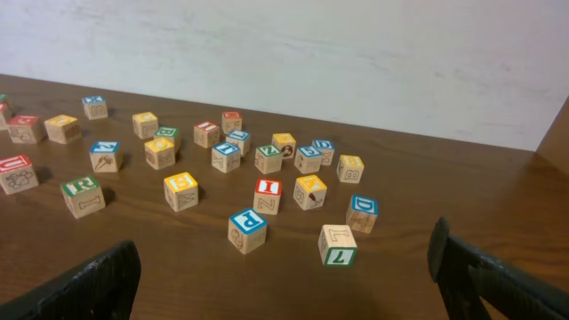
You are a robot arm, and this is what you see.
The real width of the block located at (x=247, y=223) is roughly 4.1 centimeters.
